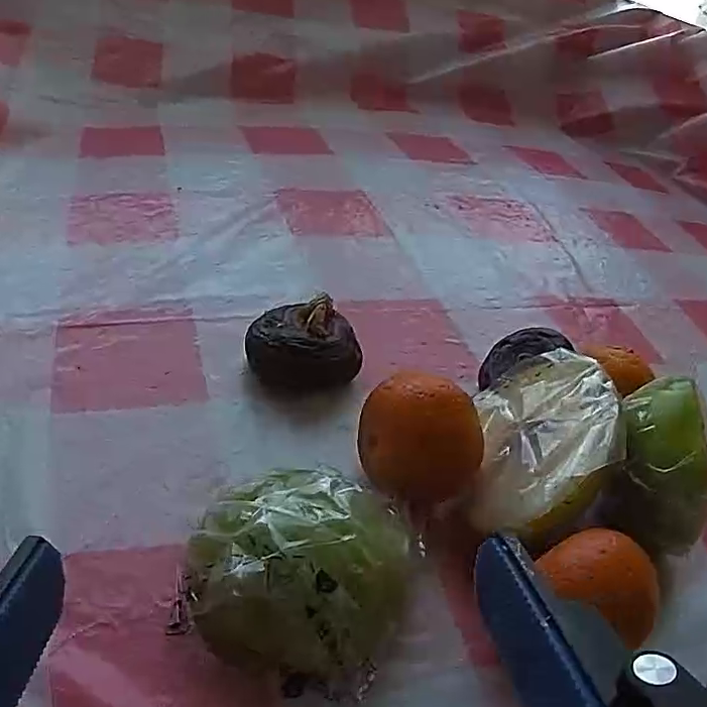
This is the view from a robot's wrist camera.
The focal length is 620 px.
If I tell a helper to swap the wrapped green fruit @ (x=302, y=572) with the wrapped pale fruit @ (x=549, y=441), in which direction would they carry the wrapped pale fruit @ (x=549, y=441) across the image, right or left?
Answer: left
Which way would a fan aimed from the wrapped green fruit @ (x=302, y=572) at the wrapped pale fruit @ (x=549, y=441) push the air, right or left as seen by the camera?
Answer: right
